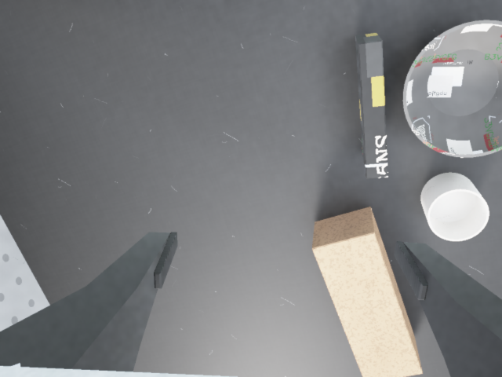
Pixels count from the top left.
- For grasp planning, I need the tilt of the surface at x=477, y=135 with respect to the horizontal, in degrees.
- 57 deg
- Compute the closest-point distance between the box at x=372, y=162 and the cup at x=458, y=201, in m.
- 0.049 m
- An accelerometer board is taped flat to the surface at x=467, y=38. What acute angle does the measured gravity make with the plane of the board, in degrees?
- 37 deg
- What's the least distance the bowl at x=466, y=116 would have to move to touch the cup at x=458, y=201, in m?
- 0.028 m
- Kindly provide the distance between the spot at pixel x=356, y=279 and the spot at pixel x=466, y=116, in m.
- 0.159 m
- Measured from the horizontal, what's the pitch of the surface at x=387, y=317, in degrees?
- 0 deg
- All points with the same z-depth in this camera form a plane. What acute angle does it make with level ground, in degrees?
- 25 deg
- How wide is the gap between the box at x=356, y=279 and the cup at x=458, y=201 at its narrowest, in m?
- 0.042 m
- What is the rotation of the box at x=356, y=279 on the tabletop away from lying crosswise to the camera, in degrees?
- 68 deg
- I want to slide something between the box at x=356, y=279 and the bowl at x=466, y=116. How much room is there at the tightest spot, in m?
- 0.079 m
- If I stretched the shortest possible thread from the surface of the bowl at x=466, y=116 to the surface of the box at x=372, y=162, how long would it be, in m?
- 0.014 m
